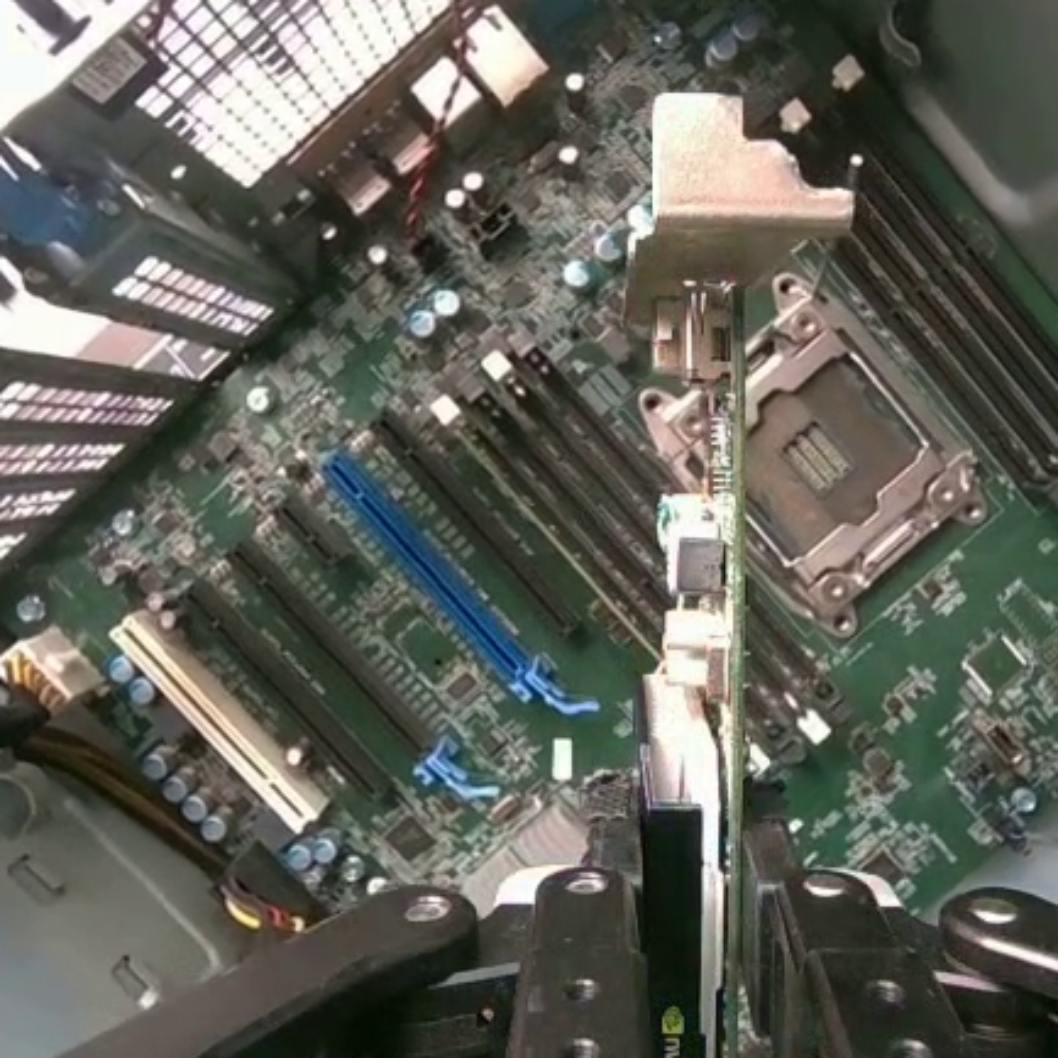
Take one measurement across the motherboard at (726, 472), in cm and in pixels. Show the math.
Actual size ≈ 30.4 cm
Endpoints: (304, 878), (988, 222)
Size in pixels = √((988 - 304)² + (878 - 222)²) = 948 px
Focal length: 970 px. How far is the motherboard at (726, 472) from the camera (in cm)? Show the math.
Depth = focal length × actual size / size in pixels = 970 × 30.4 / 948 = 31.1 cm
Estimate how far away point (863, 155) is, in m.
0.300
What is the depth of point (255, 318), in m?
0.285
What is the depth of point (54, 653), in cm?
29.3
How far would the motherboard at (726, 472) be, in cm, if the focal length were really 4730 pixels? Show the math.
Depth = focal length × actual size / size in pixels = 4730 × 30.4 / 948 = 151.7 cm
